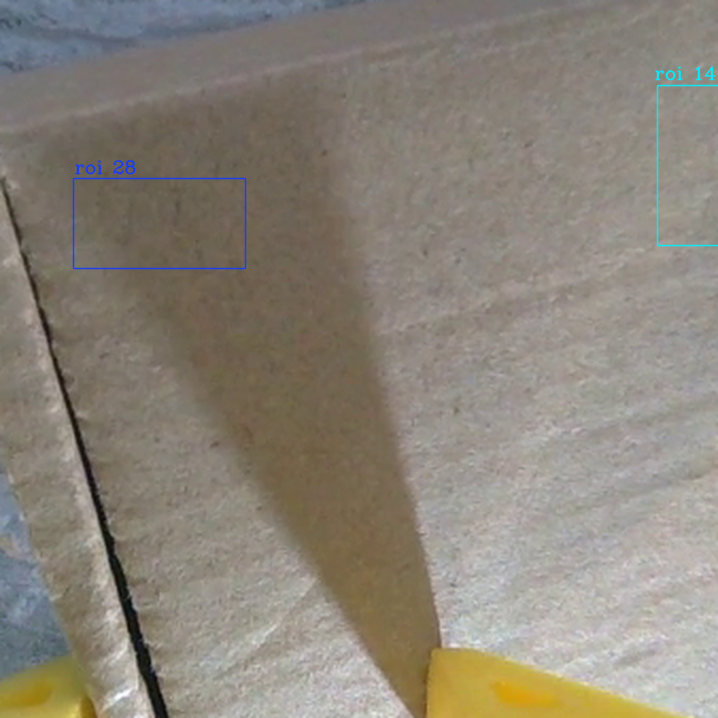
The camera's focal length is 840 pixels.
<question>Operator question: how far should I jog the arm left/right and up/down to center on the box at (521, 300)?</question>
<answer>right 0.9 inches / up 1.8 inches</answer>
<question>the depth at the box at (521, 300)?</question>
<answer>approx. 2.9 inches</answer>
